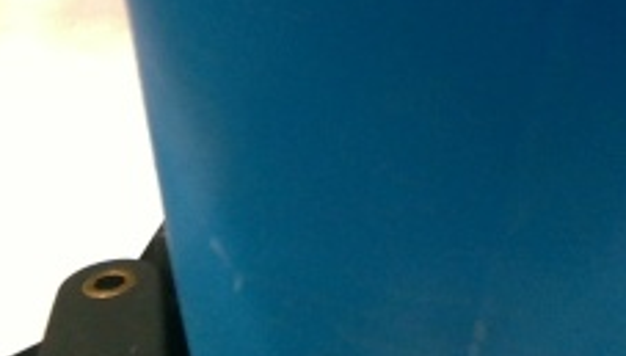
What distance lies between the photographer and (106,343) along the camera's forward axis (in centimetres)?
7.0

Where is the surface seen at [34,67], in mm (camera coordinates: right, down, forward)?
(-128, -51, 283)

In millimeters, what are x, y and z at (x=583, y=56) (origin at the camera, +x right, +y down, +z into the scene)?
(17, -8, 37)

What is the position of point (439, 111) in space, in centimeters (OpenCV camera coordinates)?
(0.9, -0.5, 4.0)

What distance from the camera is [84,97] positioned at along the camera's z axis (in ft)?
0.874

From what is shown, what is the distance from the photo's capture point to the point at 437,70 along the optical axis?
0.126ft

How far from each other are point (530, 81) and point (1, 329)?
0.619 ft

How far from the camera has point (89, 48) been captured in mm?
295

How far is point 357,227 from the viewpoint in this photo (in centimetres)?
4.8

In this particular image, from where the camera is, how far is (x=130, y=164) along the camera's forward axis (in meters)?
0.236

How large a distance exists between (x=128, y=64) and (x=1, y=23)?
0.271 ft

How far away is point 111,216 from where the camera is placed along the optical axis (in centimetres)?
21.7

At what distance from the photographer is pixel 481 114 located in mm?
40

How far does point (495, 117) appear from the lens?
0.131 feet
